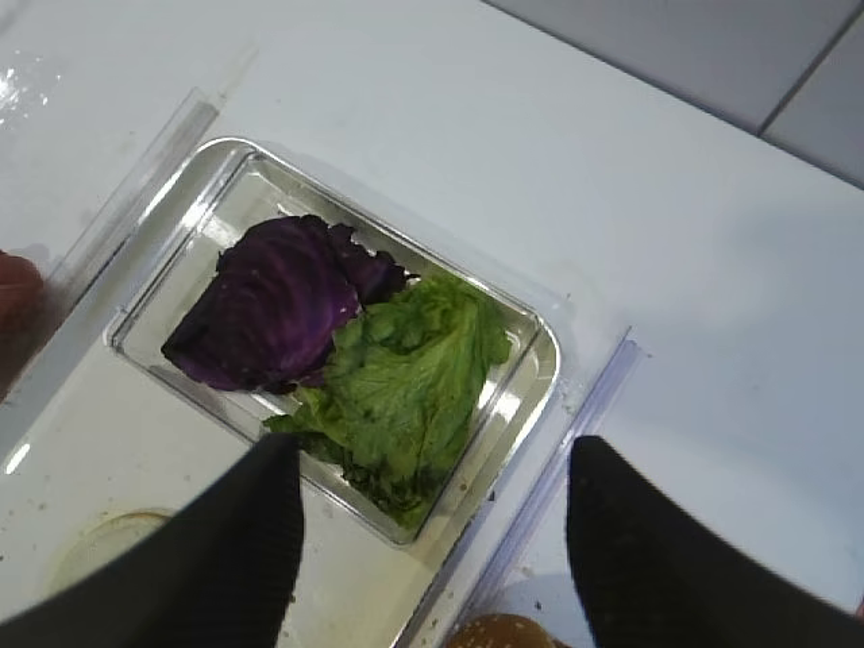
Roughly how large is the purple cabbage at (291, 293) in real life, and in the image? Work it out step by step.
Actual span ≈ 11.9 cm
Edge pixels: (206, 382), (351, 231)
Apparent span = √((351 - 206)² + (382 - 231)²) = 209 px
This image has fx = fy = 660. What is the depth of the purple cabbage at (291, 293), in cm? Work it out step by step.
Depth = focal length · actual span / apparent span = 660 · 11.9 / 209 = 37.6 cm
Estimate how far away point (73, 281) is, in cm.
41.5
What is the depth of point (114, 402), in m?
0.39
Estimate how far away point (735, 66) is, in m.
0.37
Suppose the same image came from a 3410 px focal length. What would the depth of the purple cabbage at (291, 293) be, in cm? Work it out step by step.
Depth = focal length · actual span / apparent span = 3410 · 11.9 / 209 = 194.2 cm
